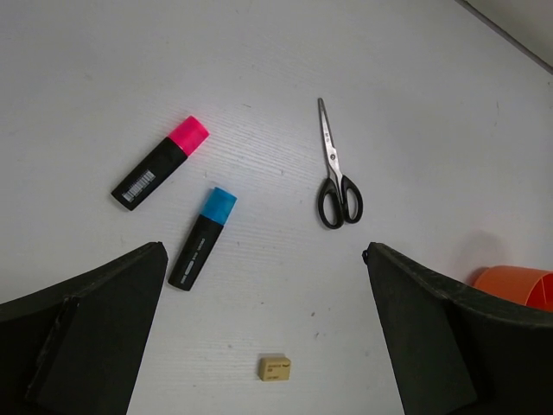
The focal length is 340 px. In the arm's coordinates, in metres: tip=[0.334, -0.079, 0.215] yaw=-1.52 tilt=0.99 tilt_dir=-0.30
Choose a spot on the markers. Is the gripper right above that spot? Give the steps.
Markers: pixel (161, 162)
Where the gripper would land: (177, 232)
Error right in the image ≈ -0.018 m
Error up in the image ≈ 0.065 m
Image right, in the arm's axes = (cos(yaw), sin(yaw)) = (cos(-1.52), sin(-1.52)) = (0.051, -0.999)
Image up, in the arm's axes = (-sin(yaw), cos(yaw)) = (0.999, 0.051)
Move = error right × image right + error up × image up = -0.018 × (0.051, -0.999) + 0.065 × (0.999, 0.051) = (0.064, 0.021) m
New position = tip + move = (0.334, -0.079) + (0.064, 0.021) = (0.398, -0.058) m
Distance to move = √(0.064² + 0.021²) = 0.067 m
Lined up (within 0.02 m)? 0.067 ≥ 0.02, so no
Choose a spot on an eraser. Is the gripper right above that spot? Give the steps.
Eraser: pixel (274, 368)
Where the gripper would land: (177, 232)
Error right in the image ≈ 0.102 m
Error up in the image ≈ -0.153 m
Image right, in the arm's axes = (cos(yaw), sin(yaw)) = (cos(-1.52), sin(-1.52)) = (0.051, -0.999)
Image up, in the arm's axes = (-sin(yaw), cos(yaw)) = (0.999, 0.051)
Move = error right × image right + error up × image up = 0.102 × (0.051, -0.999) + (-0.153) × (0.999, 0.051) = (-0.148, -0.110) m
New position = tip + move = (0.334, -0.079) + (-0.148, -0.110) = (0.186, -0.189) m
Distance to move = √((-0.148)² + (-0.110)²) = 0.184 m
Lined up (within 0.02 m)? 0.184 ≥ 0.02, so no
